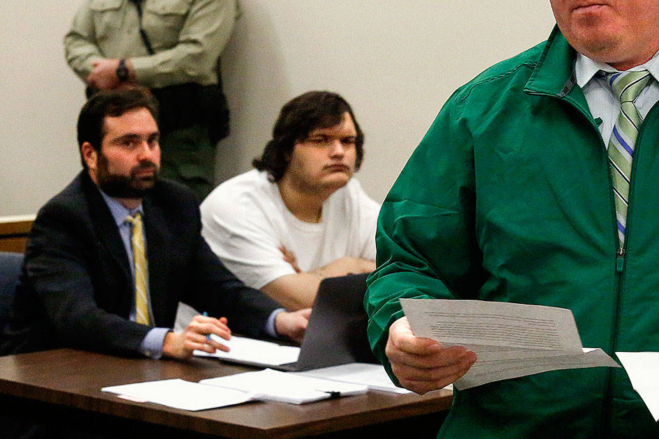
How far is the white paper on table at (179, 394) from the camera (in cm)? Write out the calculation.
Edges: (102, 389), (254, 399)
Physical size ≈ 33.3 cm
Size in the image = √((254 − 102)² + (399 − 389)²) = 152 px
Focal length ≈ 2200 px
Distance from the camera = focal length × physical size / size in the image = 2200 × 33.3 / 152 = 482.0 cm
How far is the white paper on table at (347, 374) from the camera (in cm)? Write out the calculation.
Edges: (303, 371), (410, 393)
Physical size ≈ 26.4 cm
Size in the image = √((410 − 303)² + (393 − 371)²) = 109 px
Distance from the camera = focal length × physical size / size in the image = 2200 × 26.4 / 109 = 532.8 cm
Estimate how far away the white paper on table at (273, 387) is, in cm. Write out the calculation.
Edges: (201, 381), (367, 391)
Physical size ≈ 37.8 cm
Size in the image = √((367 − 201)² + (391 − 381)²) = 166 px
Distance from the camera = focal length × physical size / size in the image = 2200 × 37.8 / 166 = 501.0 cm
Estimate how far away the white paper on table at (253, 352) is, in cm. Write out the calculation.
Edges: (210, 337), (300, 352)
Physical size ≈ 23.9 cm
Size in the image = √((300 − 210)² + (352 − 337)²) = 91 px
Distance from the camera = focal length × physical size / size in the image = 2200 × 23.9 / 91 = 577.8 cm
